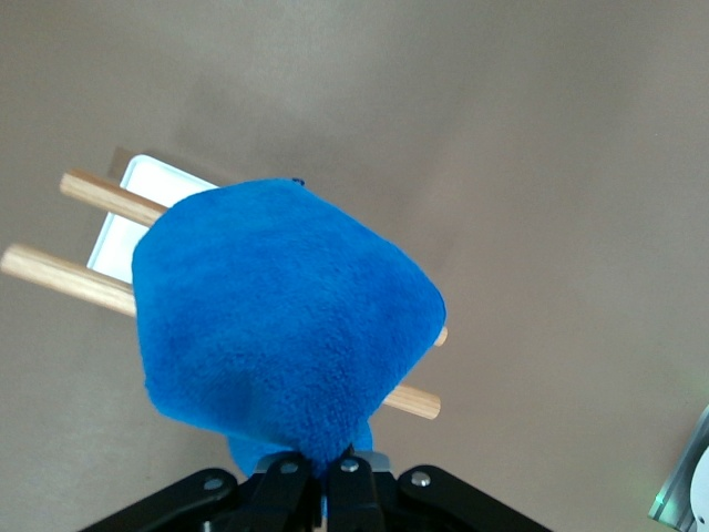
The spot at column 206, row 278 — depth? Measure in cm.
16.9 centimeters
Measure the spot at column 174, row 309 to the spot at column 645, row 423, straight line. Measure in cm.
52.2 centimeters
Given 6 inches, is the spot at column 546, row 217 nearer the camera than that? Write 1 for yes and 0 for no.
0
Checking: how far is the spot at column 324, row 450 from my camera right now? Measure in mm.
133 millimeters
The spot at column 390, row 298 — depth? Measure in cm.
16.3 centimeters
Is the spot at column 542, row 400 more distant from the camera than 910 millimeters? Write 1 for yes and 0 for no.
0
